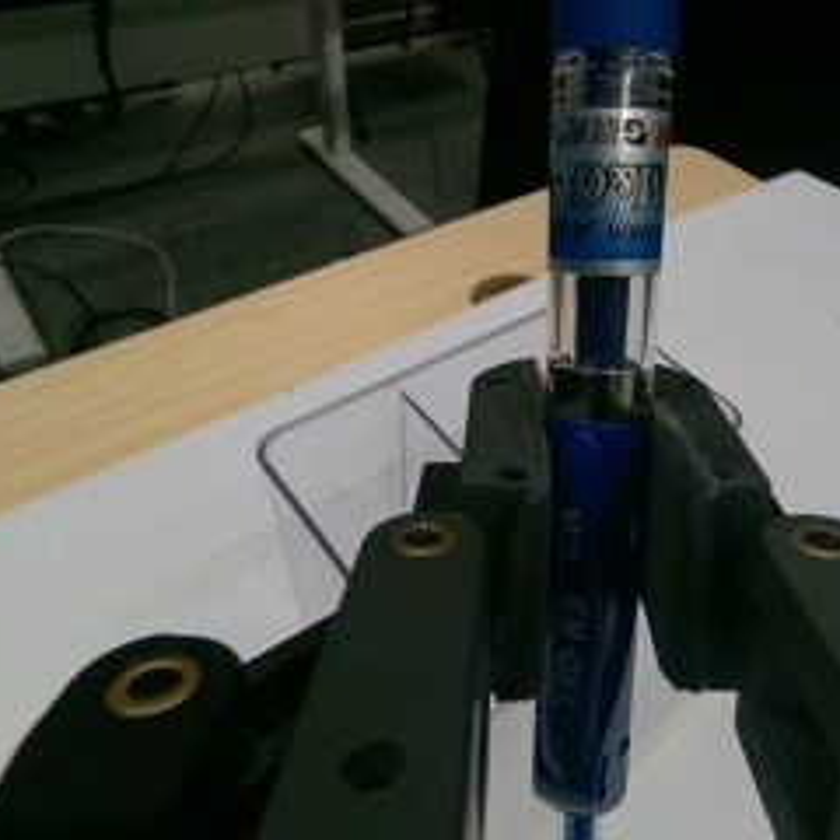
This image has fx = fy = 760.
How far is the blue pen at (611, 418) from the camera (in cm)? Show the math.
Real span ≈ 1.3 cm
Endpoints: (548, 417), (646, 420)
Span in the image = √((646 - 548)² + (420 - 417)²) = 98 px
Depth = focal length · real span / span in the image = 760 · 1.3 / 98 = 10.1 cm
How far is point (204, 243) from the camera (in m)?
1.491
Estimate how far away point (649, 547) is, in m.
0.097
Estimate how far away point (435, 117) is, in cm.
193.6
